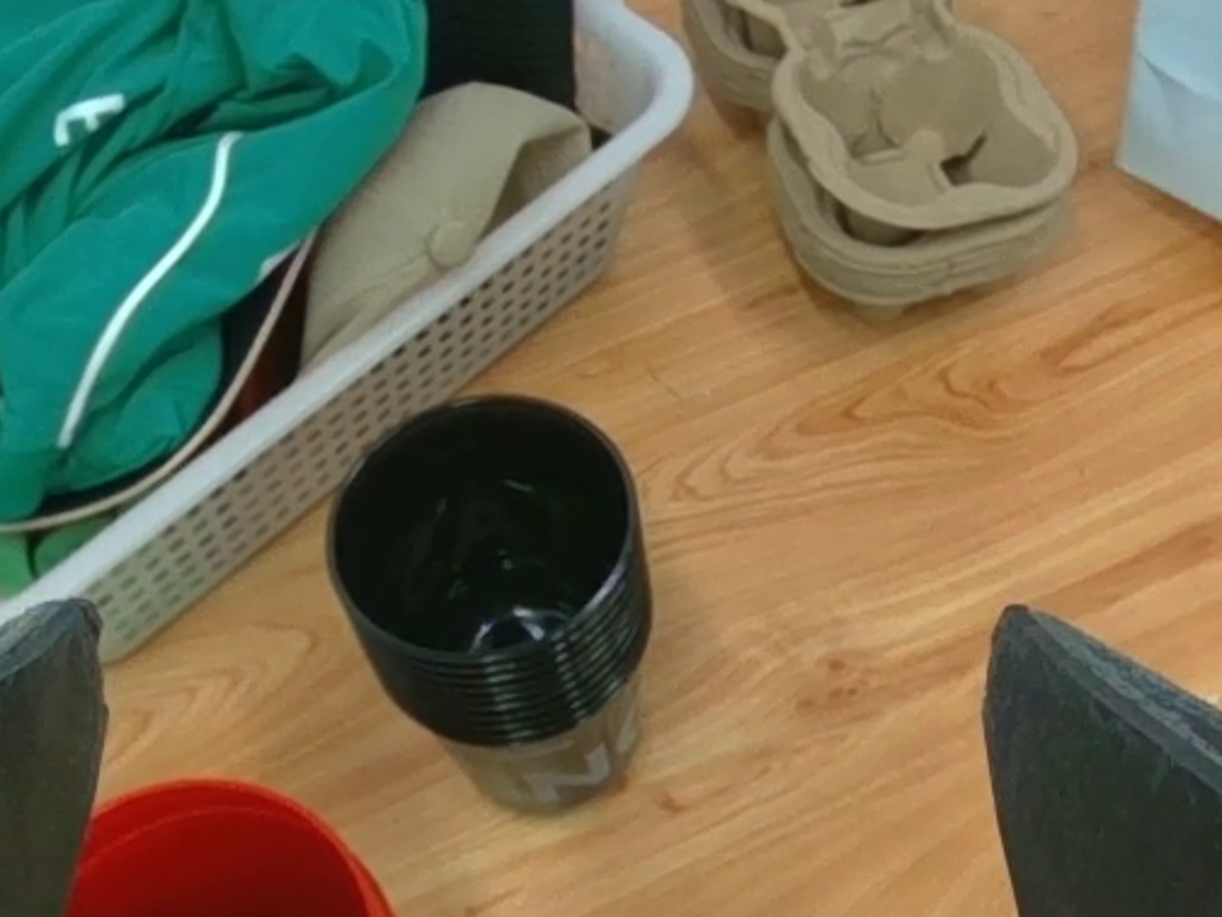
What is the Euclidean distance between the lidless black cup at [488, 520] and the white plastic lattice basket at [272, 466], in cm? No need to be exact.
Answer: I'd say 11 cm.
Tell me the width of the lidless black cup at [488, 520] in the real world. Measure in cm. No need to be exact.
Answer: roughly 9 cm
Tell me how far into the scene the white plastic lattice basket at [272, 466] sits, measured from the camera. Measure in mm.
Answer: Estimated at 566 mm.
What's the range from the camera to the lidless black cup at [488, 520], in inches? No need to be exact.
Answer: 20 in.
